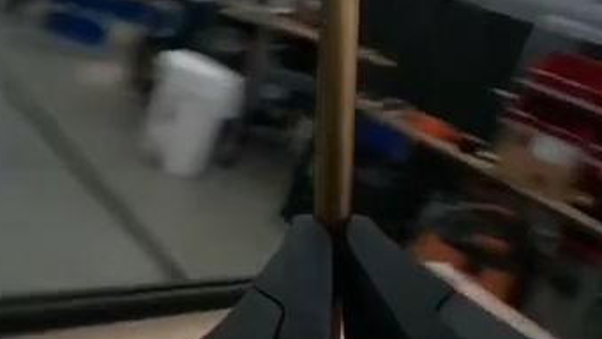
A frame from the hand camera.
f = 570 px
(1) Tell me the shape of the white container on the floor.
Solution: It is roughly cylindrical, like a bucket.
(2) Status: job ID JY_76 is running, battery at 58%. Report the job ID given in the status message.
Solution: The job ID is JY_76.
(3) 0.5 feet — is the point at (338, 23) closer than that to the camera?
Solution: Yes.
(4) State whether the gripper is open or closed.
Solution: The gripper looks closed or nearly closed, with its dark fingers meeting at the rod.
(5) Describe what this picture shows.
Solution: A blurry view of a cluttered workshop-like space, with a gold-coloured rod upright in front of dark gripper fingers, a white bucket-like container on a grey floor, and a bench covered in assorted items.
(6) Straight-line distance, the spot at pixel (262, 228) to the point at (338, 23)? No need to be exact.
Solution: The distance is about 9 feet.
